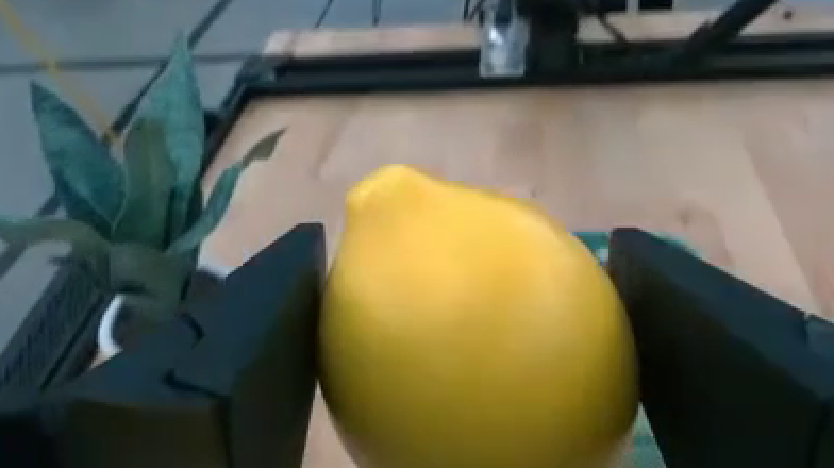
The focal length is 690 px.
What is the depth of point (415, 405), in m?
0.081
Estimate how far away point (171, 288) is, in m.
0.424
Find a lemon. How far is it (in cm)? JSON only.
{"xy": [477, 341], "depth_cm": 8.2}
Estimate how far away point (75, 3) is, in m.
3.494
